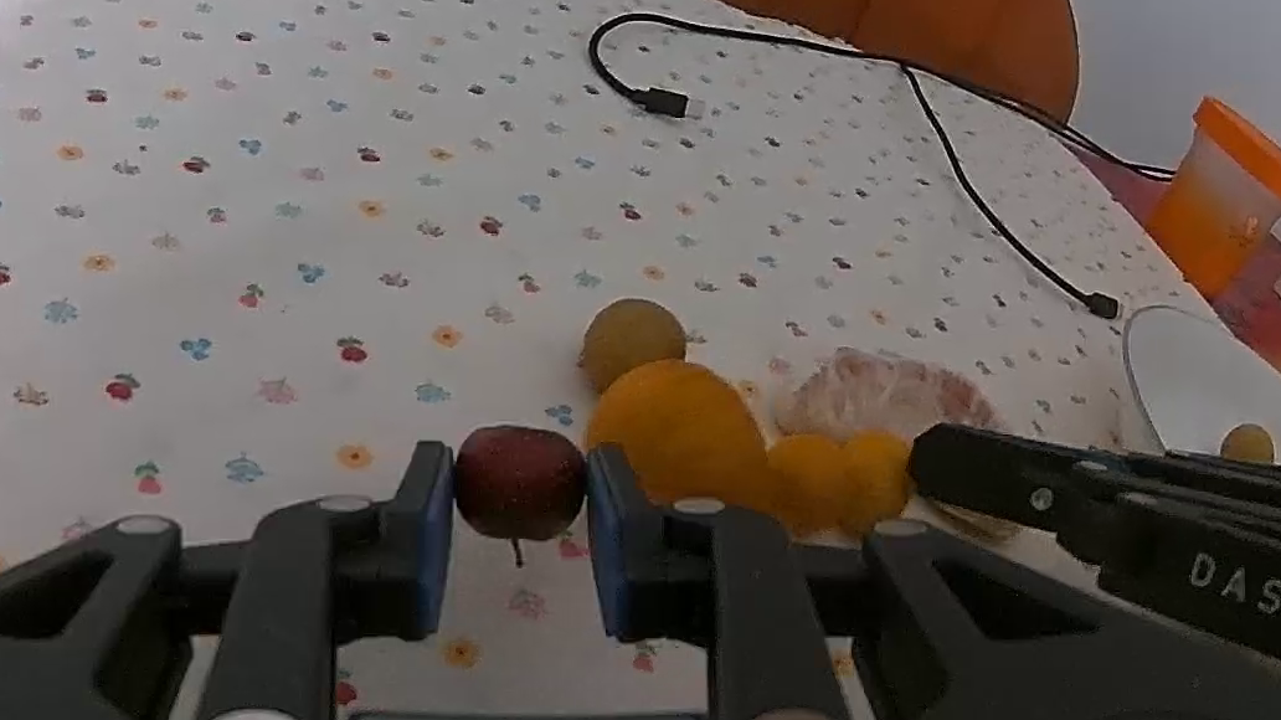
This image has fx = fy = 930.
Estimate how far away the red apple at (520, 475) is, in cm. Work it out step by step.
Actual size ≈ 1.9 cm
Opposite edges: (520, 426), (520, 544)
Size in pixels = 544 - 426 = 118 px
Distance from the camera = focal length * actual size / size in pixels = 930 * 1.9 / 118 = 15.0 cm
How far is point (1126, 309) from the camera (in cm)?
40.5
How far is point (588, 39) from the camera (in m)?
0.42
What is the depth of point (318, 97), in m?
0.30
